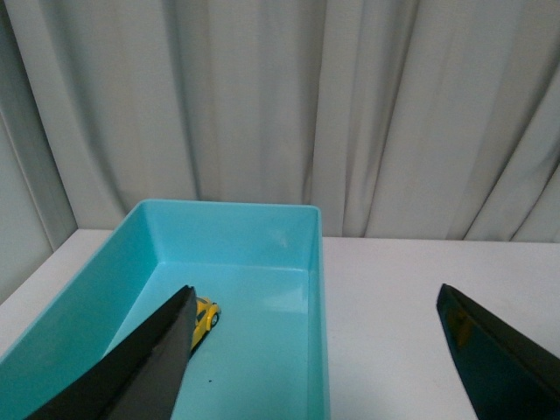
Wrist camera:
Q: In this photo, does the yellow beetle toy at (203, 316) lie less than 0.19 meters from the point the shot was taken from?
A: No.
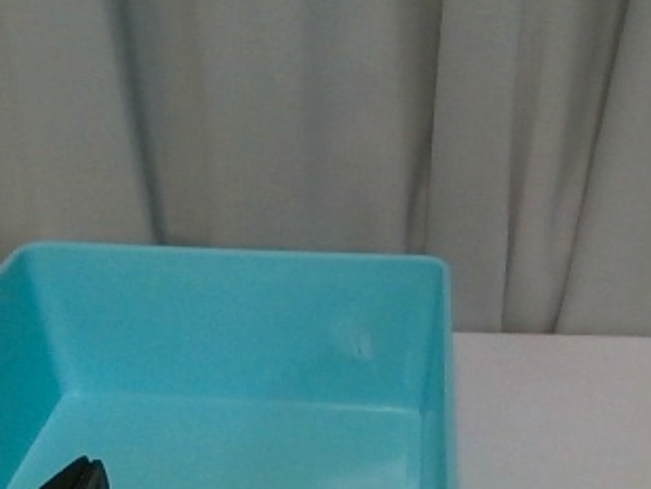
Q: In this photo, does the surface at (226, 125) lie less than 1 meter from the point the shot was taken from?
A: Yes.
